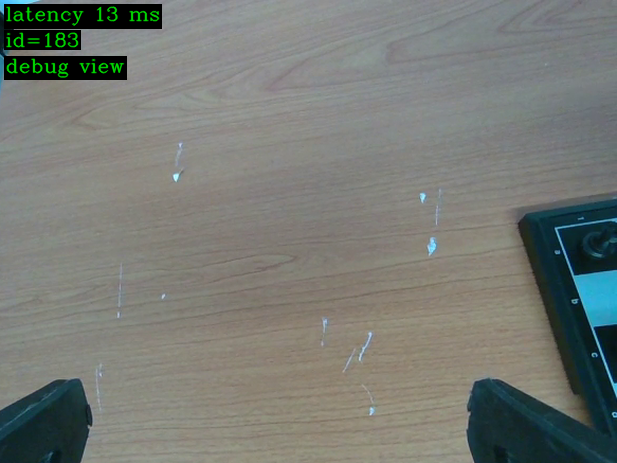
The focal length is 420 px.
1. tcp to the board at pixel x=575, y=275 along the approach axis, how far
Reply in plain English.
Ignoring sideways offset, the board at pixel x=575, y=275 is ahead of the fingertips along the approach axis by 15.1cm.
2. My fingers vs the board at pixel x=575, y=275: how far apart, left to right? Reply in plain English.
Measured sideways from the fingers, the position of the board at pixel x=575, y=275 is 18.1cm to the right.
